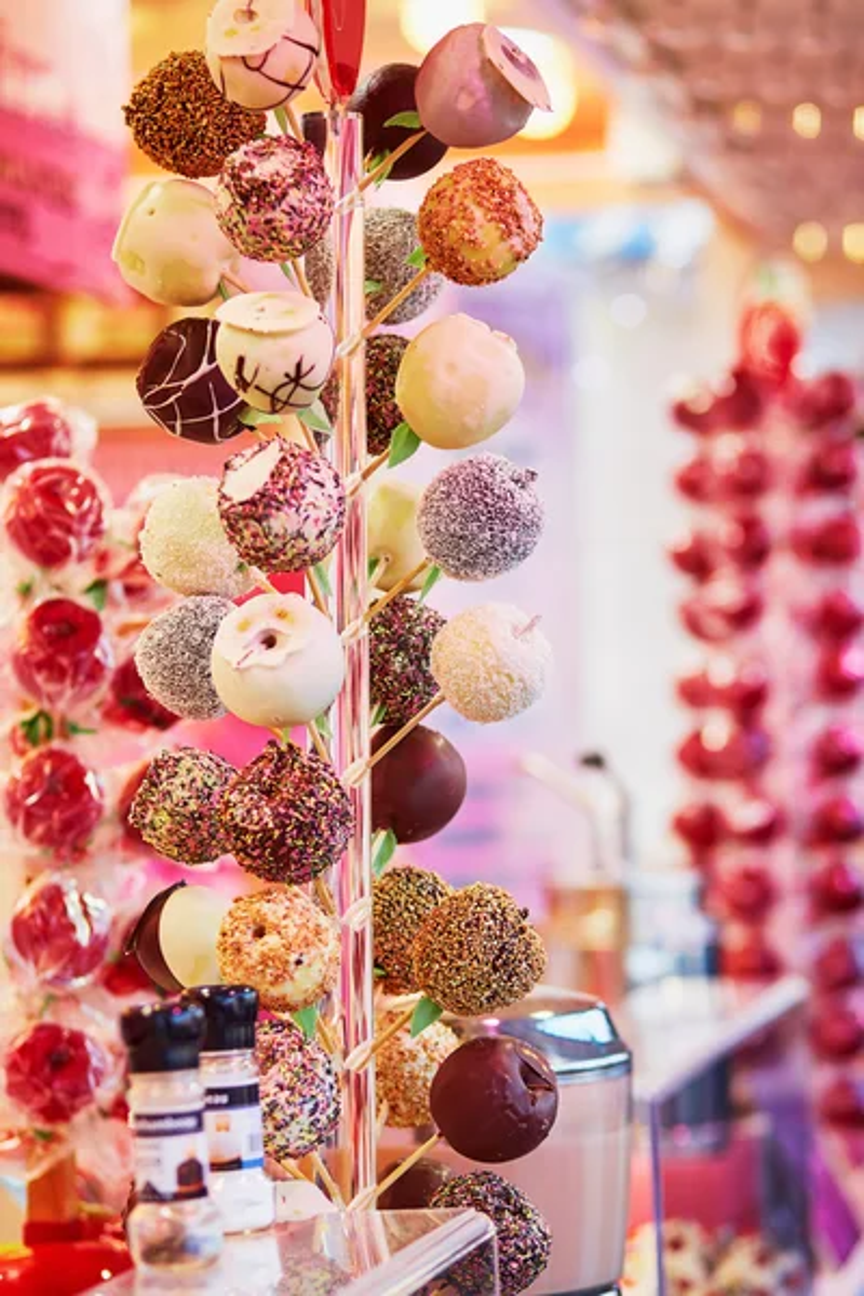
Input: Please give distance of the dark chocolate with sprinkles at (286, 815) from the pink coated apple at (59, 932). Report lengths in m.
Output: 0.41
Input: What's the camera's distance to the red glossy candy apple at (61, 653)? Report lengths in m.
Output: 1.94
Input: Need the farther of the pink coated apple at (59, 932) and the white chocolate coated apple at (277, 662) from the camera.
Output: pink coated apple
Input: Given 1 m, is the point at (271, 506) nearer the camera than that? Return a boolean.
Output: False
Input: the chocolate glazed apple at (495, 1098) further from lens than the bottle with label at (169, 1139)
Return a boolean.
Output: True
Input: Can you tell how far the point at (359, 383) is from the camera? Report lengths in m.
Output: 1.71
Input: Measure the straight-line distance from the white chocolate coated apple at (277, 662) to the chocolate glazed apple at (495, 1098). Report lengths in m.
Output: 0.28
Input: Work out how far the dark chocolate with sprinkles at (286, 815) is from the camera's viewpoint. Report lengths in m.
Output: 1.57
